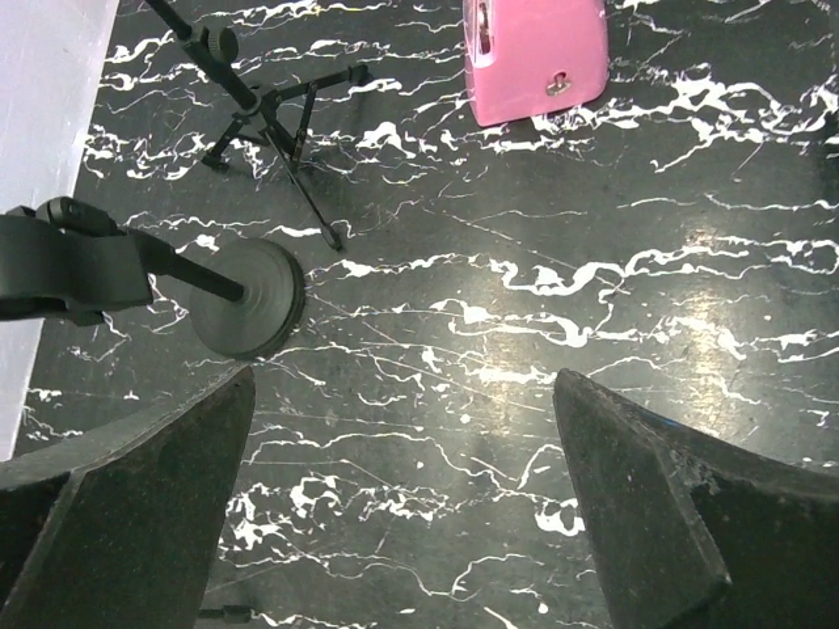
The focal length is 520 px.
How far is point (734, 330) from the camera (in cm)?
35.0
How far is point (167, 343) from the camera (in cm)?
47.7
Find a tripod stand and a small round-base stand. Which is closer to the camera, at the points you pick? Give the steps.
Tripod stand: at (211, 46), depth ≈ 33.3 cm
Small round-base stand: at (245, 328), depth ≈ 43.8 cm
Depths: 33.3 < 43.8
Answer: tripod stand
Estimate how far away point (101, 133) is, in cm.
56.6
